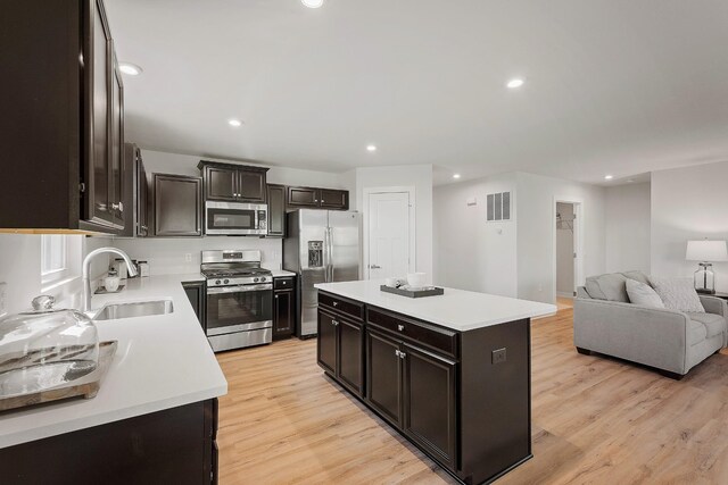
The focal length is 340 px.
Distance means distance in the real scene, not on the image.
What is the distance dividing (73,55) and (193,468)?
1189mm

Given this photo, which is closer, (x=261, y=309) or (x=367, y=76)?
(x=367, y=76)

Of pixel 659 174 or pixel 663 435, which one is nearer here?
pixel 663 435

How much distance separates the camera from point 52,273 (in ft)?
6.99

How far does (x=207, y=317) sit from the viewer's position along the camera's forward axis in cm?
397

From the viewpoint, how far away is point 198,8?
1.71m

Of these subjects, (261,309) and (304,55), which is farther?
(261,309)

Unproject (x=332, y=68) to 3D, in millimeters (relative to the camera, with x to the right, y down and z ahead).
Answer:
(-210, -1169, 2316)

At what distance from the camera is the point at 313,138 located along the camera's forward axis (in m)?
3.80

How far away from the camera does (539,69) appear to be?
233 cm

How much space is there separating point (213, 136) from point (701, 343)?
213 inches

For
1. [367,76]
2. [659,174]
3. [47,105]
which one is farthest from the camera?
[659,174]

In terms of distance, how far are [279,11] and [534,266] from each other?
5606 millimetres

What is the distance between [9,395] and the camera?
0.86 metres

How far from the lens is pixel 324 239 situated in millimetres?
4723

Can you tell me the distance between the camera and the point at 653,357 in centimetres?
333

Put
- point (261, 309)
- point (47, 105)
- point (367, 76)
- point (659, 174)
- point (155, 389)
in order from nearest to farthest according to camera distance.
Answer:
1. point (47, 105)
2. point (155, 389)
3. point (367, 76)
4. point (261, 309)
5. point (659, 174)

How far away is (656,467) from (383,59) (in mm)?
2944

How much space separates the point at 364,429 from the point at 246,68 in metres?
2.60

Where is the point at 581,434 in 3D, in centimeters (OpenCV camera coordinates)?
(147, 130, 233)

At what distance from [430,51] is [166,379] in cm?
216

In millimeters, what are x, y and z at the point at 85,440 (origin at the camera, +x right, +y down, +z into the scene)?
(-733, 522, 909)

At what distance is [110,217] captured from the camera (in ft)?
3.98
